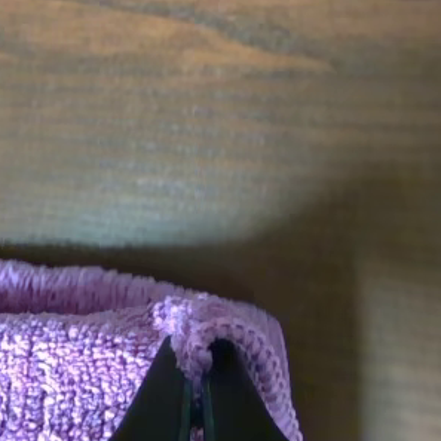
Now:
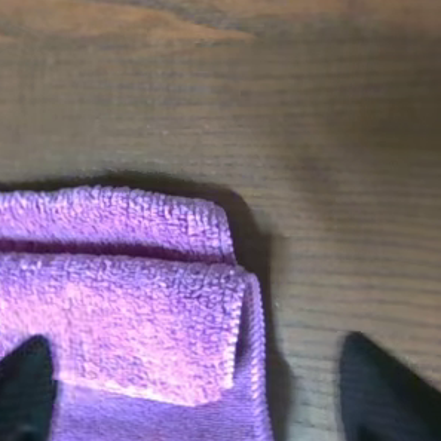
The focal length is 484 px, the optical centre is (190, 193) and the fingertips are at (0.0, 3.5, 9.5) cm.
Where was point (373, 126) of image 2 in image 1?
out of view
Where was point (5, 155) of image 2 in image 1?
out of view
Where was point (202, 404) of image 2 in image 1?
out of view
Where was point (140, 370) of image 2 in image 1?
out of view
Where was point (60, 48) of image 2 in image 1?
[63, 70]
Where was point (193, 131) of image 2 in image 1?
[237, 195]
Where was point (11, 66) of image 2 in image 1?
[2, 90]
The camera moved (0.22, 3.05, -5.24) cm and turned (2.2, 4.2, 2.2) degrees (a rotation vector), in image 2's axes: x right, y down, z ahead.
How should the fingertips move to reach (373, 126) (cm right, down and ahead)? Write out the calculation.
Same point in image 1: out of view, so can't triangulate
Depth by eye ~ 17.8 cm
Right of the camera = (x - centre x) * depth / focal length = (373 - 190) * 17.8 / 484 = 6.7 cm
Down from the camera = (y - centre y) * depth / focal length = (126 - 193) * 17.8 / 484 = -2.5 cm
Offset = (right, down, depth) - fingertips = (6.7, -2.5, 17.8) - (0.0, 3.5, 9.5) = (6.7, -6.0, 8.3) cm
Between the fingers? no
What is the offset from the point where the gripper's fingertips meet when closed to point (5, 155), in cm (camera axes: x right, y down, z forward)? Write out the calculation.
Same point in image 1: out of view, so can't triangulate
Depth by eye ~ 21.2 cm
Right of the camera = (x - centre x) * depth / focal length = (5 - 190) * 21.2 / 484 = -8.1 cm
Down from the camera = (y - centre y) * depth / focal length = (155 - 193) * 21.2 / 484 = -1.7 cm
Offset = (right, down, depth) - fingertips = (-8.1, -1.7, 21.2) - (0.0, 3.5, 9.5) = (-8.1, -5.2, 11.7) cm
Between the fingers? no
